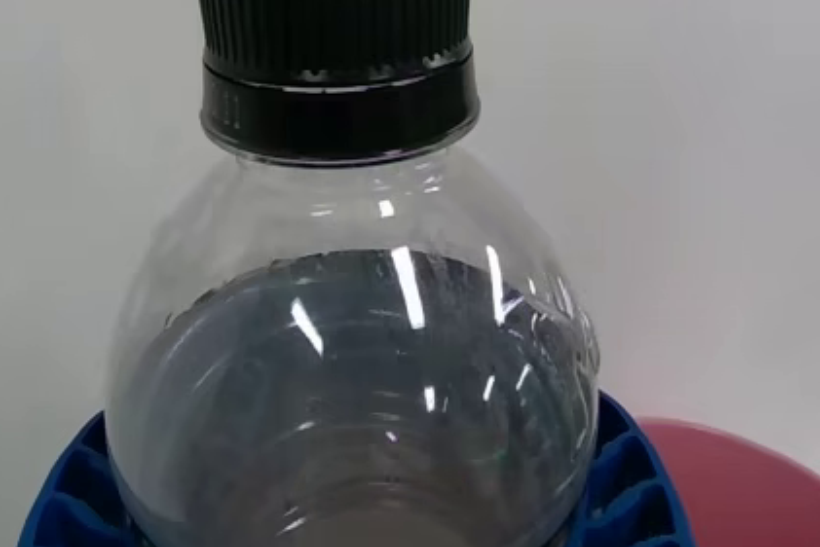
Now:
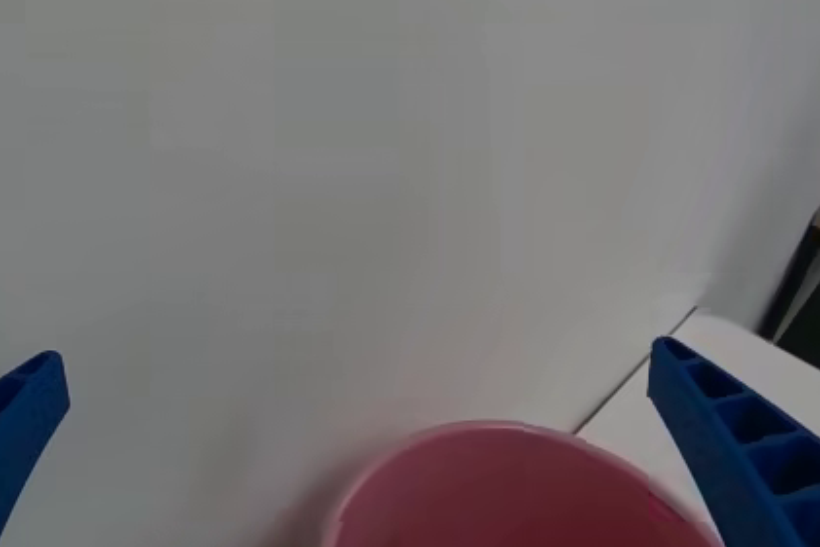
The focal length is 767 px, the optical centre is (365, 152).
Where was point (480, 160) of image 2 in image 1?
[690, 217]
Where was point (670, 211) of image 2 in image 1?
out of view
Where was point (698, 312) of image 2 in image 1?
out of view
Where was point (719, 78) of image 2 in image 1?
out of view
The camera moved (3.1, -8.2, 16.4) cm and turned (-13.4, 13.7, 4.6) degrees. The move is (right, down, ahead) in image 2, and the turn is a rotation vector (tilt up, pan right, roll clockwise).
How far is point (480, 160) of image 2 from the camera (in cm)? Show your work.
Same point in image 1: (690, 217)
Lens distortion: small
With the camera's turn undone = (690, 217) rotated by (13.4, -13.7, -4.6) degrees = (489, 20)
Parallax in y = 20 − 160 = -140 px
Pixels from centre = 20 − 152 = -132 px
Depth = (focal length × move down − pixels from centre × move ahead) ÷ parallax = (767 × (-8.2) − (-132) × 16.4) ÷ (-140) = (-6289.4 − (-2164.8)) ÷ (-140) = -4124.6 ÷ (-140) = 29.5 cm
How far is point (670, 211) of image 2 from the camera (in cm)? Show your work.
Same point in image 1: out of view, so can't triangulate
Depth ≈ 54.6 cm
